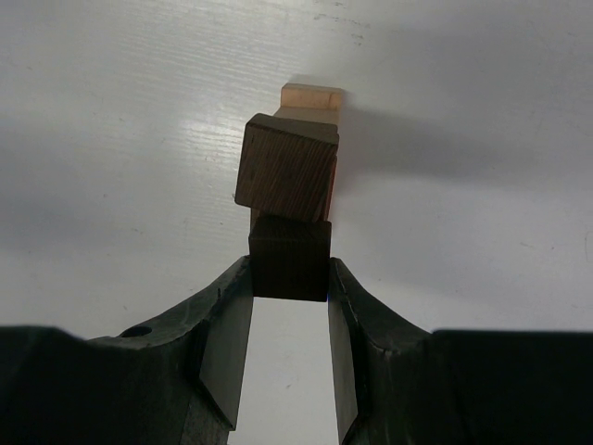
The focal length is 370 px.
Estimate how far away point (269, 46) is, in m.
0.184
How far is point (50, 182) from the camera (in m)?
0.237
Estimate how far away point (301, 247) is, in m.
0.132
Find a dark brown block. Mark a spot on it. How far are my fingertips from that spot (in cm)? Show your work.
Where the fingertips would meet: at (290, 265), depth ~ 14.9 cm
Dark brown block: at (289, 250), depth ~ 13.4 cm
Forward = object depth - fingertip depth = 13.4 - 14.9 = -1.5 cm
Right of the fingertips ~ 0.0 cm
Down from the fingertips ~ -0.7 cm
Total distance = sqrt(forward**2 + right**2 + down**2) = sqrt((-1.5)**2 + 0.0**2 + (-0.7)**2) = 1.7 cm
